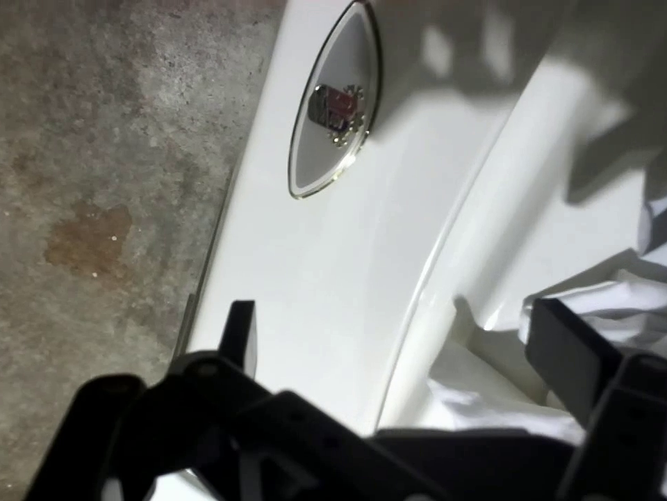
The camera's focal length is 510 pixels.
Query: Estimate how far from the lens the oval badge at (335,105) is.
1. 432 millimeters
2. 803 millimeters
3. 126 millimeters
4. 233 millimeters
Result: 4.
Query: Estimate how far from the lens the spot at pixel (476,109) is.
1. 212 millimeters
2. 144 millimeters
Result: 1.
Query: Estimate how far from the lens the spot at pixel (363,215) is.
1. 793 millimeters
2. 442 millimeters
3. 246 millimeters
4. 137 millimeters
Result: 3.
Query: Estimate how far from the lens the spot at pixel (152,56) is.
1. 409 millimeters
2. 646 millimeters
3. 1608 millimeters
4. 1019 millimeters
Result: 4.
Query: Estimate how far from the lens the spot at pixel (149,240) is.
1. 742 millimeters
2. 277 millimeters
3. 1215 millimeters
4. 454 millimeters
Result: 3.
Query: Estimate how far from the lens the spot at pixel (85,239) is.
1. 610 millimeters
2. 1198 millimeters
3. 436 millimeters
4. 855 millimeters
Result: 2.
